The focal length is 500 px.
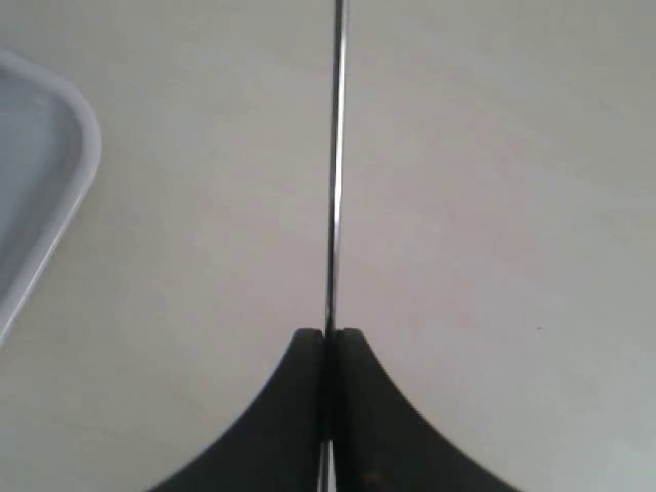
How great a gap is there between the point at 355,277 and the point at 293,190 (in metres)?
0.04

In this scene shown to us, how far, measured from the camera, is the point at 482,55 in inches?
8.48

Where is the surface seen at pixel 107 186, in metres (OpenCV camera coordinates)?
(-0.084, -0.015, 0.194)

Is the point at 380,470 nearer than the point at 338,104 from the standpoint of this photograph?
Yes

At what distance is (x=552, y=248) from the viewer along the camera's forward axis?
0.21 metres

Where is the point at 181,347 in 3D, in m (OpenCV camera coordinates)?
(-0.054, 0.045, 0.188)

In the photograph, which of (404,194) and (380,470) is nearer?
(380,470)

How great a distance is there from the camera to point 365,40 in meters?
0.21

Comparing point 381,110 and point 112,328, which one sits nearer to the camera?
point 112,328

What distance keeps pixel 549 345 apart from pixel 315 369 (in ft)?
0.46

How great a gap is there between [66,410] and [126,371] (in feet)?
0.08

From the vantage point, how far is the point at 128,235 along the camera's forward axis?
0.19m

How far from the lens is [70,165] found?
0.19 m

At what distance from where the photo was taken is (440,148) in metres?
0.21

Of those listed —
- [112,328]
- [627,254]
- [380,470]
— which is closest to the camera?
[380,470]

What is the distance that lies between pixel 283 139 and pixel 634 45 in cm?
15.8

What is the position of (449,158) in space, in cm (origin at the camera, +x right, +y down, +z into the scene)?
(5.0, -2.8, 20.8)

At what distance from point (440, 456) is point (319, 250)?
0.13 metres

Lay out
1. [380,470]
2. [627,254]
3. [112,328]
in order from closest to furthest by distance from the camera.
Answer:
[380,470], [112,328], [627,254]

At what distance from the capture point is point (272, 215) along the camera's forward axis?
198 millimetres

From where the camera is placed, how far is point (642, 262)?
8.17 inches

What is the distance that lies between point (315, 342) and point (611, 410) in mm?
152

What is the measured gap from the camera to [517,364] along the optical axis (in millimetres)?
198
